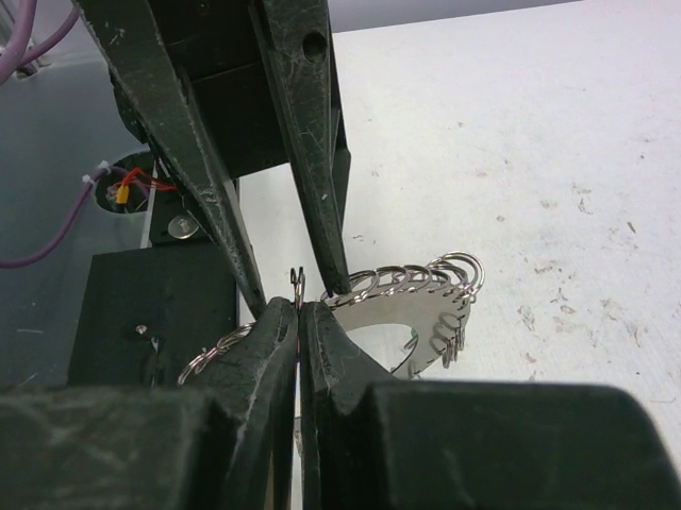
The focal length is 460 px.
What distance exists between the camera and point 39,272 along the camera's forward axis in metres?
0.407

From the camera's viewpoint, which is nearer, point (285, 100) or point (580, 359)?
point (285, 100)

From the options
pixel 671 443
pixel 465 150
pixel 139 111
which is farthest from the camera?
pixel 465 150

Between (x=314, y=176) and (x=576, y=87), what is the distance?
51.0 centimetres

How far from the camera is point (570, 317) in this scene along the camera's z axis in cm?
36.9

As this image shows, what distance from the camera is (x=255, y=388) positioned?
0.252 ft

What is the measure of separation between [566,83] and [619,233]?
0.225 m

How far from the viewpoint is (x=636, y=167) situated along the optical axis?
1.523ft

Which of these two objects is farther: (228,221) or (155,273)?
(155,273)

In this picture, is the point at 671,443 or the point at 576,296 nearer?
the point at 671,443

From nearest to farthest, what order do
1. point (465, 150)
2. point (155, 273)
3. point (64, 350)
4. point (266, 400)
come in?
point (266, 400), point (64, 350), point (155, 273), point (465, 150)

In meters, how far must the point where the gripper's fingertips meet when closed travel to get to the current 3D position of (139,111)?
0.080

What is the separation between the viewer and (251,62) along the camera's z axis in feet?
0.542

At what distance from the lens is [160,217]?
43.6 cm

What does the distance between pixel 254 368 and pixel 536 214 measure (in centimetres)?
40.0

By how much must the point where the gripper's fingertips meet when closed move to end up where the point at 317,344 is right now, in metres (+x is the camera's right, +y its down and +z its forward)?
(0.009, 0.002, -0.046)

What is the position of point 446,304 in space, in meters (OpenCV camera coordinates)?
(0.042, 0.020, 0.189)

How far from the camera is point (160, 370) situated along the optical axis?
1.139 feet

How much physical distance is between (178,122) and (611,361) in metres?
0.341

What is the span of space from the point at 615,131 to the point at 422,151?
0.201 m

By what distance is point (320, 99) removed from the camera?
0.147 metres

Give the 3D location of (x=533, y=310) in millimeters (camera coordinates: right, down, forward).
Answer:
(151, 44, 373)

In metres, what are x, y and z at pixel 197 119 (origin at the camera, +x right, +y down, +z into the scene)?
(-0.047, -0.044, 0.147)

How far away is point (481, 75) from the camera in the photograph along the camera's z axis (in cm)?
56.6

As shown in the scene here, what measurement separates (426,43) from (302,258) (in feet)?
1.243

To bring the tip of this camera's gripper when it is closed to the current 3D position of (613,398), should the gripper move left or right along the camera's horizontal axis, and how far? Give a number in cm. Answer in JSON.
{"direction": "right", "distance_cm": 3.4}

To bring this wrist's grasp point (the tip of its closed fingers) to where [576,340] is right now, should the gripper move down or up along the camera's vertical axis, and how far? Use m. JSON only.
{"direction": "down", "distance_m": 0.046}
